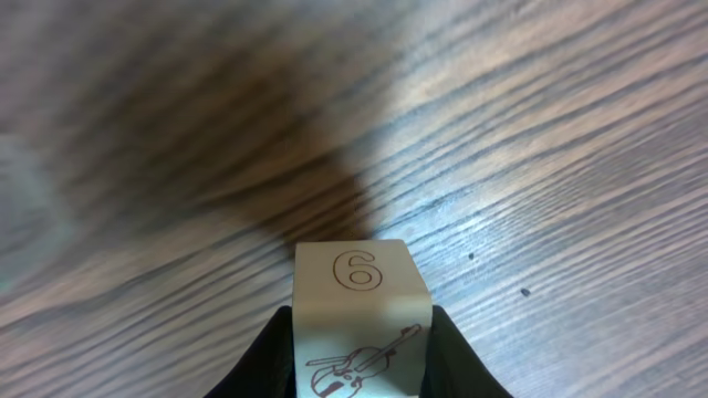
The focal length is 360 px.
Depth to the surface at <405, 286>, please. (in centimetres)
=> 8.6cm
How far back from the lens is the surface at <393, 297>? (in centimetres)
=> 8.2cm
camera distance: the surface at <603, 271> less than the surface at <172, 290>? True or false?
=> False
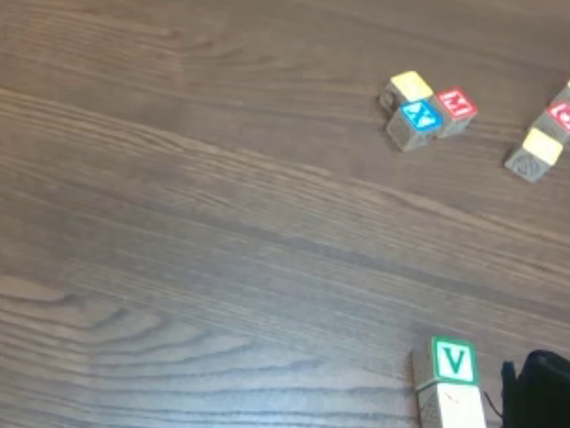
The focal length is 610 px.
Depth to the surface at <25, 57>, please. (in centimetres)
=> 50.4cm
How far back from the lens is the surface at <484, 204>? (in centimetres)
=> 55.9cm
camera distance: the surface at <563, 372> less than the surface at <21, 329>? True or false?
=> True
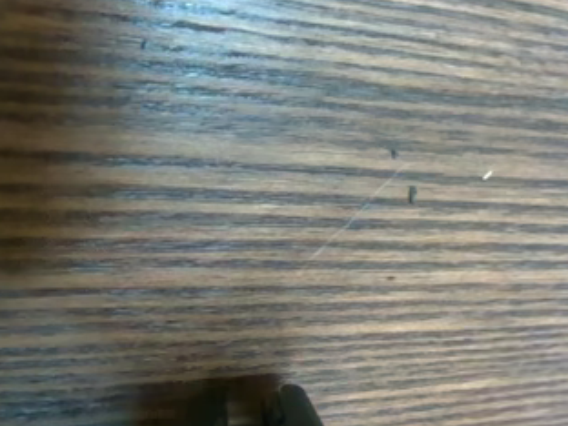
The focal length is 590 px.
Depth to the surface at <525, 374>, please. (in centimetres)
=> 12.2cm
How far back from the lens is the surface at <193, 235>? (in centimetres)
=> 8.4cm
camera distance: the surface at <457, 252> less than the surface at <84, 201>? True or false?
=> False
